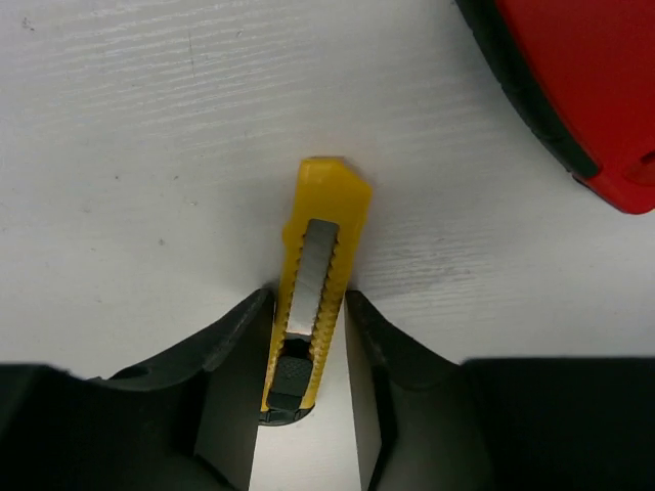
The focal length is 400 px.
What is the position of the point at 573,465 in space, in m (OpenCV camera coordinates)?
(0.018, 0.016, 0.029)

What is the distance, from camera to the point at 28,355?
16.3cm

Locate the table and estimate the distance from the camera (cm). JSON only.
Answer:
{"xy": [102, 153], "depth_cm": 11.4}

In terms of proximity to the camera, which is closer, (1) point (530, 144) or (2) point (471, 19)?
(2) point (471, 19)

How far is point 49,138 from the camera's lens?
0.112 metres

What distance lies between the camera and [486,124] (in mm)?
110

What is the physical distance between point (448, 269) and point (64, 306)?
141 millimetres

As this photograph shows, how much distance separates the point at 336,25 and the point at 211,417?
0.303 feet

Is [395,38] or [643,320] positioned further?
[643,320]

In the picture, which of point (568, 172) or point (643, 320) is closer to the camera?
point (568, 172)

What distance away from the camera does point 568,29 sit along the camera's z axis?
0.080 m

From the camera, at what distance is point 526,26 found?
0.082m

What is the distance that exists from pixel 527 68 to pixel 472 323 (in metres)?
0.096

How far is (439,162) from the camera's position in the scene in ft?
0.383

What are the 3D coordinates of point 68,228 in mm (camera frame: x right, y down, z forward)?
(-83, -8, 128)

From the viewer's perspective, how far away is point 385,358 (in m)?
0.081

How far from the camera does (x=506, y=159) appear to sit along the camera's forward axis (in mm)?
116

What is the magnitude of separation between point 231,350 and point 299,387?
0.072 metres

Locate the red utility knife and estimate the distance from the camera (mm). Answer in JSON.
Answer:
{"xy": [583, 91], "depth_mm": 87}

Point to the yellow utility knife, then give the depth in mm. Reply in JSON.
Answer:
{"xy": [322, 225], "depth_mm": 121}
